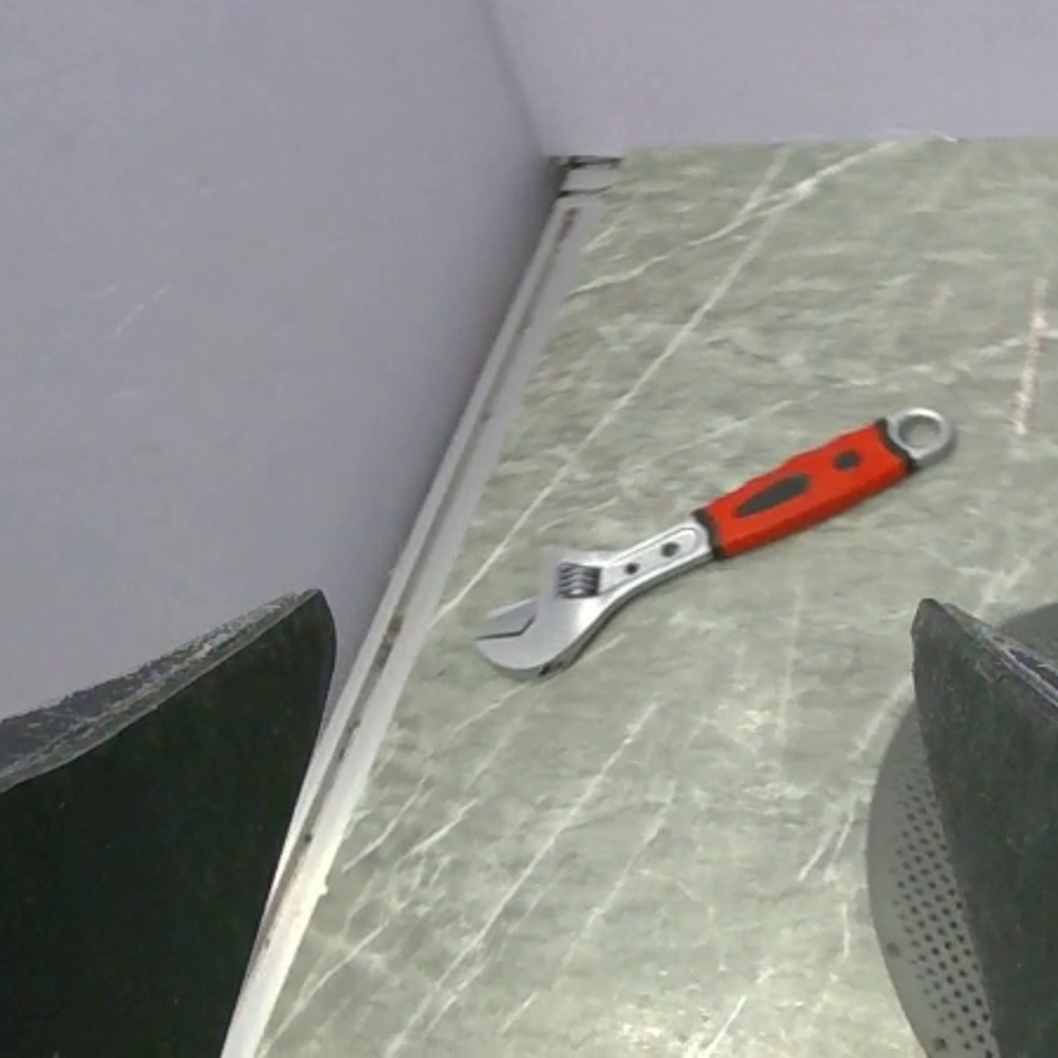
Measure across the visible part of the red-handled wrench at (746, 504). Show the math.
Physical size ≈ 24.7 cm
Opposite edges: (482, 650), (918, 410)
Apparent size = sqrt((918 - 482)^2 + (650 - 410)^2) = 498 px
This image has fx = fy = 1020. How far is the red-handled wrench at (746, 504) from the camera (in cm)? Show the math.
Distance = focal length * physical size / apparent size = 1020 * 24.7 / 498 = 50.6 cm
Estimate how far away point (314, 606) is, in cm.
14.4
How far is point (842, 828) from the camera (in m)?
0.419
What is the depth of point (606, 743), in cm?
46.6
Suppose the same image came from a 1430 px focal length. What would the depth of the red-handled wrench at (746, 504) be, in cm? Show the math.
Distance = focal length * physical size / apparent size = 1430 * 24.7 / 498 = 70.9 cm
